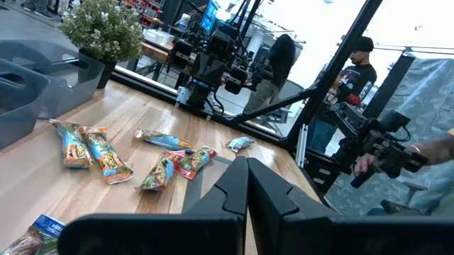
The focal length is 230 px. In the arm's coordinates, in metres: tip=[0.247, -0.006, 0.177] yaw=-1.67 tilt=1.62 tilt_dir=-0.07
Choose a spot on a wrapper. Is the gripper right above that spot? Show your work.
Wrapper: at (117, 173)
Where the gripper would land: below the picture
Gap right in the picture ≈ -0.118 m
Gap up in the picture ≈ 0.200 m
Picture right, in the arm's axes = (cos(yaw), sin(yaw)) = (cos(-1.67), sin(-1.67)) = (-0.099, -0.995)
Picture up, in the arm's axes = (-sin(yaw), cos(yaw)) = (0.995, -0.099)
Move = gap right × picture right + gap up × picture up = -0.118 × (-0.099, -0.995) + 0.200 × (0.995, -0.099) = (0.211, 0.098) m
New position = tip + move = (0.247, -0.006) + (0.211, 0.098) = (0.458, 0.092) m
Distance to move = √(0.211² + 0.098²) = 0.233 m
Lined up (within 0.02 m)? 0.233 ≥ 0.02, so no
